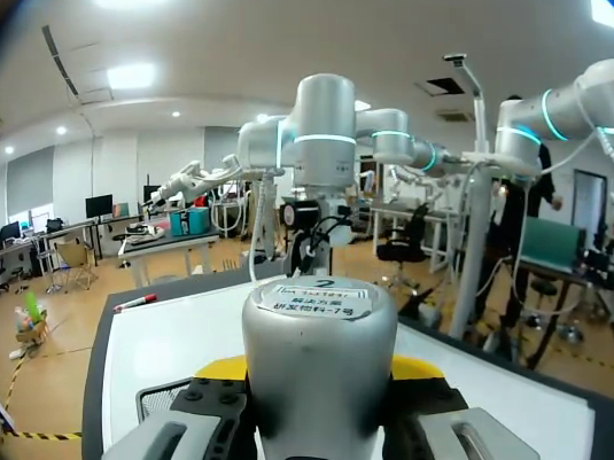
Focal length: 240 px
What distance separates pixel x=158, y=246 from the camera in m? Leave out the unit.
1.29

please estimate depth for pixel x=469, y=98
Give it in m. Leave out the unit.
2.66

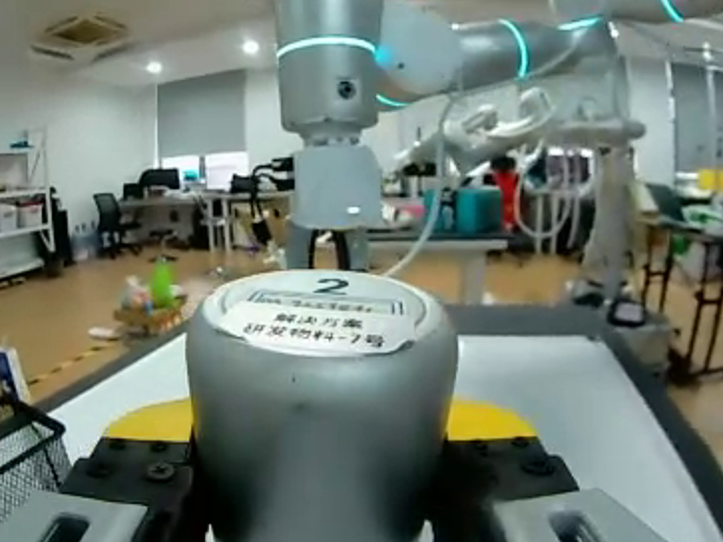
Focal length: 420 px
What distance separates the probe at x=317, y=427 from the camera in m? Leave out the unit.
0.06

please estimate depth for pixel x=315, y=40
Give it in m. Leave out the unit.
0.34

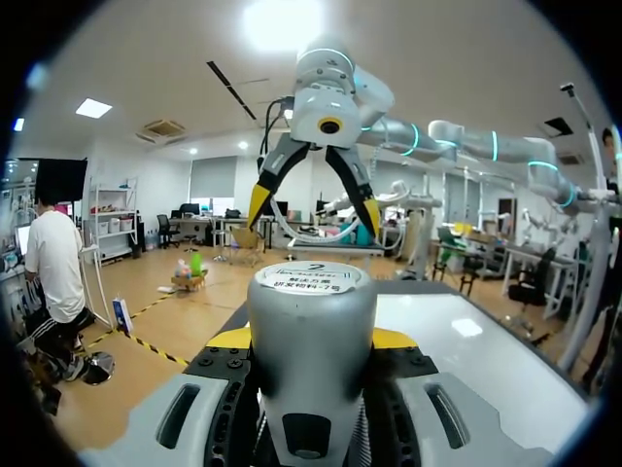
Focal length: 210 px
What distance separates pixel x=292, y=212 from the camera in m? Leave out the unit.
4.91

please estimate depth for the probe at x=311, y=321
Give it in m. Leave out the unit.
0.06

